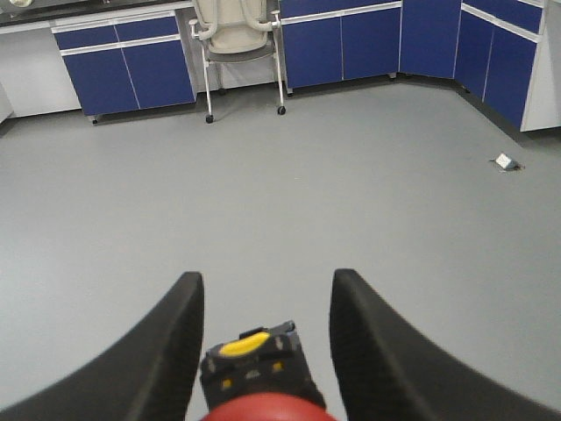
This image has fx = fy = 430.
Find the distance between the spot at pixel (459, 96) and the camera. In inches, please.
The camera is 107.0 in from the spot at pixel (459, 96).
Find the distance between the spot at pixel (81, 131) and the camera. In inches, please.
The camera is 118.9 in from the spot at pixel (81, 131).
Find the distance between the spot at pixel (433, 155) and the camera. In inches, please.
The camera is 85.2 in from the spot at pixel (433, 155).
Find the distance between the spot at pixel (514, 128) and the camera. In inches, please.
The camera is 90.3 in from the spot at pixel (514, 128).
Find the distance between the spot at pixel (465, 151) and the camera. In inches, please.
The camera is 85.0 in from the spot at pixel (465, 151).
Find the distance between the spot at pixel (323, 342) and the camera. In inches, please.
The camera is 52.2 in from the spot at pixel (323, 342).
